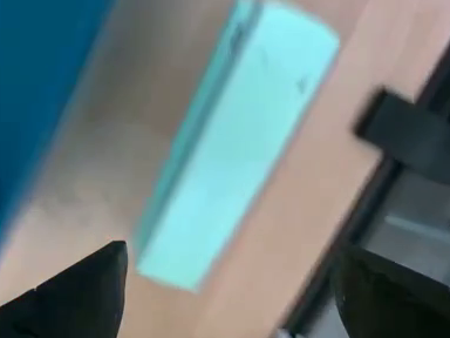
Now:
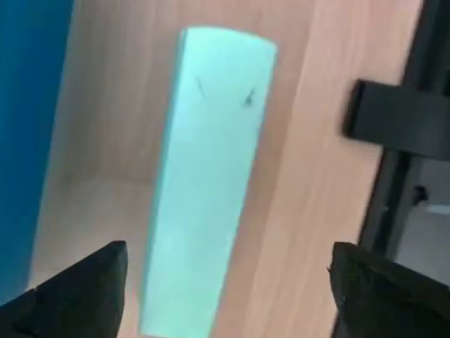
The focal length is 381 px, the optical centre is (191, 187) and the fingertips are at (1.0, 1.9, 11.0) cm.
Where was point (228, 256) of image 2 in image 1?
[237, 218]
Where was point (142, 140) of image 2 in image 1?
[173, 93]
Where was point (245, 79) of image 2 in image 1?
[303, 64]
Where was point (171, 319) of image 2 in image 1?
[167, 264]
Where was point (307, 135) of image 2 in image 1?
[324, 125]
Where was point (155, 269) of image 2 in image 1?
[169, 218]
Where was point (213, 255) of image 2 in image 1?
[225, 215]
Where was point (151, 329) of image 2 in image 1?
[147, 268]
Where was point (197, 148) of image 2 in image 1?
[241, 116]
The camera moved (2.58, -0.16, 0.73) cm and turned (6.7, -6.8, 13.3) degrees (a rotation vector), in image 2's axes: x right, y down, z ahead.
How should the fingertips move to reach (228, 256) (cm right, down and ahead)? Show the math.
In image 1: (237, 218)
Lens distortion: small
Without the rotation = (237, 218) rotated by (-6.7, 6.8, -13.3) degrees = (296, 247)
Disparity in x = 296 - 228 = 68 px
Pixels from centre = 296 - 191 = 105 px
Depth = (focal length · move right - pixels from centre · move ahead) / disparity = (381 · 2.58 - 105 · 0.73) / 68 = (982.98 - 76.65) / 68 = 906.33 / 68 = 13.3 cm
Right of the camera = (x - centre x) · depth / focal length = (228 - 191) · 13.3 / 381 = 1.3 cm
Down from the camera = (y - centre y) · depth / focal length = (256 - 187) · 13.3 / 381 = 2.4 cm
From the fingertips = (right, down, depth) - fingertips = (1.3, 2.4, 13.3) - (1.0, 1.9, 11.0) = (0.3, 0.5, 2.3) cm
Between the fingers? no
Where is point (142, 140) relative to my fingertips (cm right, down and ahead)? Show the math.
In image 1: (173, 93)
Lens distortion: small
Without the rotation = (173, 93) rotated by (-6.7, 6.8, -13.3) degrees = (202, 140)
Disparity in x = 202 - 142 = 60 px
Pixels from centre = 202 - 191 = 11 px
Depth = (focal length · move right - pixels from centre · move ahead) / disparity = (381 · 2.58 - 11 · 0.73) / 60 = (982.98 - 8.03) / 60 = 974.95 / 60 = 16.2 cm
Right of the camera = (x - centre x) · depth / focal length = (142 - 191) · 16.2 / 381 = -2.1 cm
Down from the camera = (y - centre y) · depth / focal length = (140 - 187) · 16.2 / 381 = -2.0 cm
From the fingertips = (right, down, depth) - fingertips = (-2.1, -2.0, 16.2) - (1.0, 1.9, 11.0) = (-3.1, -3.9, 5.2) cm
Between the fingers? no
